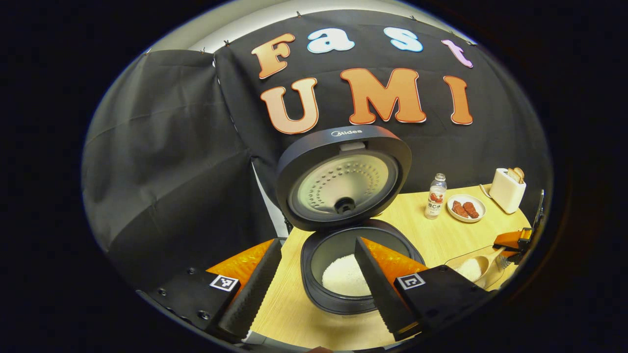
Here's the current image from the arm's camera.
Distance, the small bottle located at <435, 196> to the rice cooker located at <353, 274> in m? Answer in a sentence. Going straight from the small bottle located at <435, 196> to the rice cooker located at <353, 274> covers 0.401 meters.
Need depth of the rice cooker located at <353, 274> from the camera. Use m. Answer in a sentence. The estimated depth of the rice cooker located at <353, 274> from the camera is 0.315 meters.
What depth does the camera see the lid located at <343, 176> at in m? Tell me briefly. The lid located at <343, 176> sits 0.252 meters from the camera.
